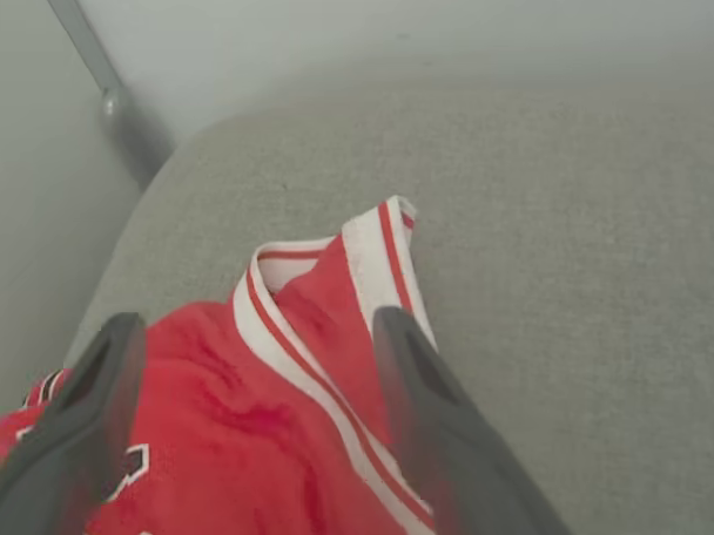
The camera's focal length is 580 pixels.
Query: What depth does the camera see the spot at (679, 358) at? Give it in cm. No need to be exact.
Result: 22 centimetres.
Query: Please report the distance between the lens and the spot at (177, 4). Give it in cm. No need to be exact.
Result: 48 centimetres.
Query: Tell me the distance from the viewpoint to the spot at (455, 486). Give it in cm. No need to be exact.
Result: 7 centimetres.
